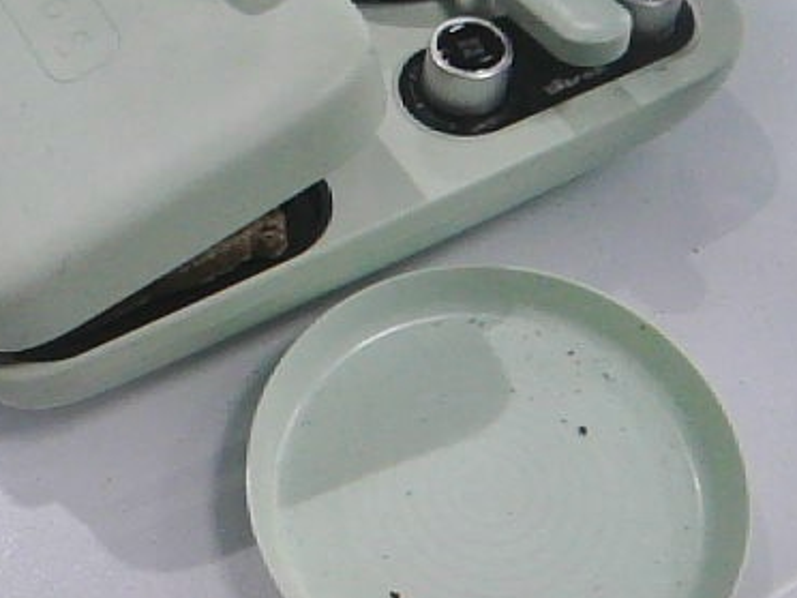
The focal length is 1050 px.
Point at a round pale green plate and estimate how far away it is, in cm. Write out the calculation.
Pixel: (487, 446)
Edges: (264, 392), (735, 575)
Size in pixels = sqrt((735 - 264)^2 + (575 - 392)^2) = 505 px
Physical size ≈ 18.4 cm
Depth = focal length * physical size / size in pixels = 1050 * 18.4 / 505 = 38.3 cm
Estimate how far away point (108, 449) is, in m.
0.408
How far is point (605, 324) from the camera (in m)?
0.425
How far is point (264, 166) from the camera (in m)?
0.330
